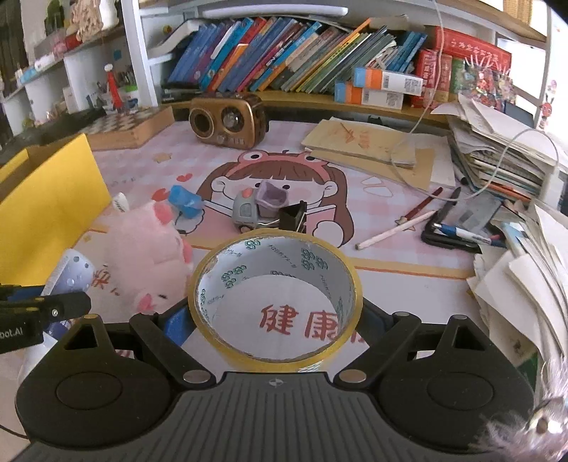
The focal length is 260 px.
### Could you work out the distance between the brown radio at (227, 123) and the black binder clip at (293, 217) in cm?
Approximately 24.2 cm.

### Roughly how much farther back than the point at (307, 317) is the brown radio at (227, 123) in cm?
Approximately 18.5 cm.

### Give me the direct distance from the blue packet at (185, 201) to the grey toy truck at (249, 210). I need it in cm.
Approximately 8.4 cm.

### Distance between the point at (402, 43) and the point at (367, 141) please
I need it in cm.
Approximately 28.1 cm.

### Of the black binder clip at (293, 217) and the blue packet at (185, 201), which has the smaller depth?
The black binder clip.

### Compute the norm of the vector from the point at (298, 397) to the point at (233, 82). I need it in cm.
Approximately 67.1 cm.

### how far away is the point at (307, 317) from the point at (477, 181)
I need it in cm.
Approximately 33.1 cm.

